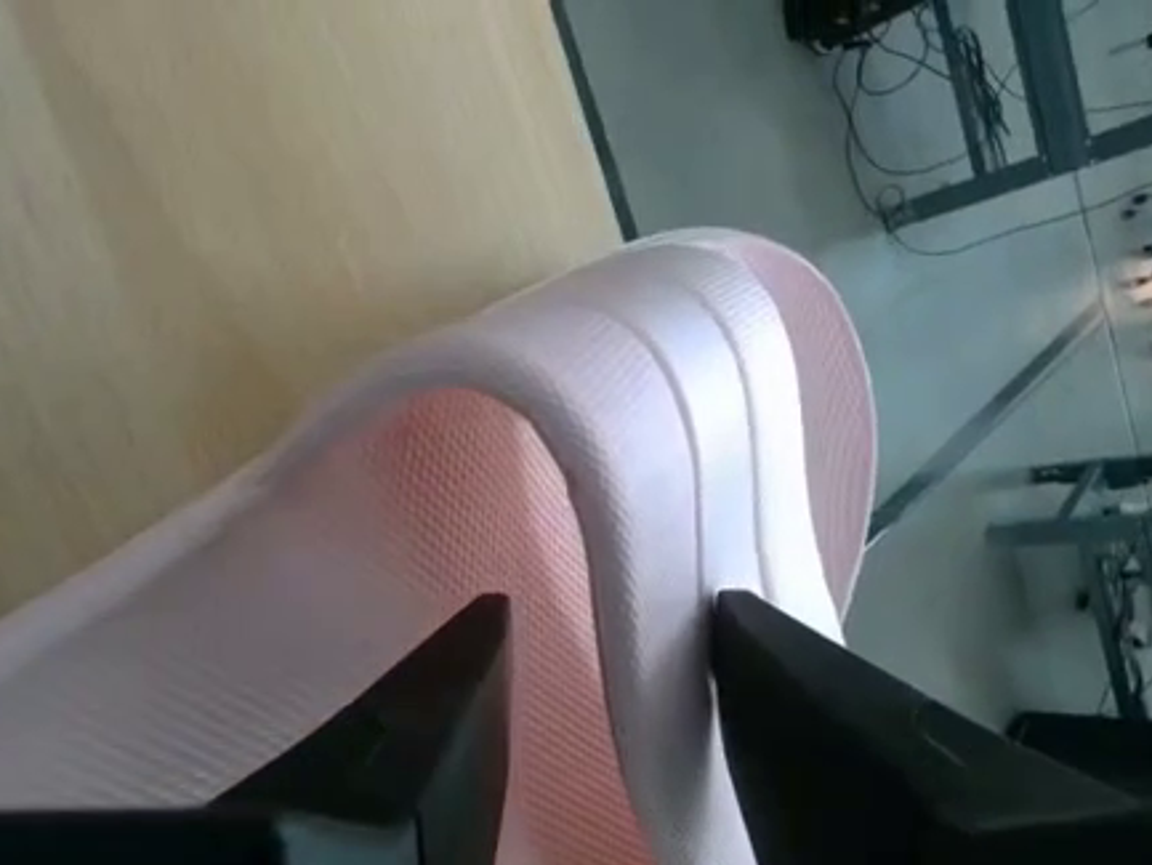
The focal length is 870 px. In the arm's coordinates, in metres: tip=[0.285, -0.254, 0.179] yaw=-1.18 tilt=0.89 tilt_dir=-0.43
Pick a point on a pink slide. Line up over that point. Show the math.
Pink slide: pixel (591, 456)
Where the gripper would land: (627, 629)
Offset right in the picture ≈ -0.018 m
Offset up in the picture ≈ 0.017 m
Picture right, in the arm's axes = (cos(yaw), sin(yaw)) = (cos(-1.18), sin(-1.18)) = (0.381, -0.925)
Picture up, in the arm's axes = (-sin(yaw), cos(yaw)) = (0.925, 0.381)
Move = offset right · picture right + offset up · picture up = -0.018 · (0.381, -0.925) + 0.017 · (0.925, 0.381) = (0.009, 0.023) m
Goal = tip + move = (0.285, -0.254) + (0.009, 0.023) = (0.294, -0.231) m
Length of the move = √(0.009² + 0.023²) = 0.025 m
Lined up before the move (within 0.02 m)? 0.025 ≥ 0.02, so no
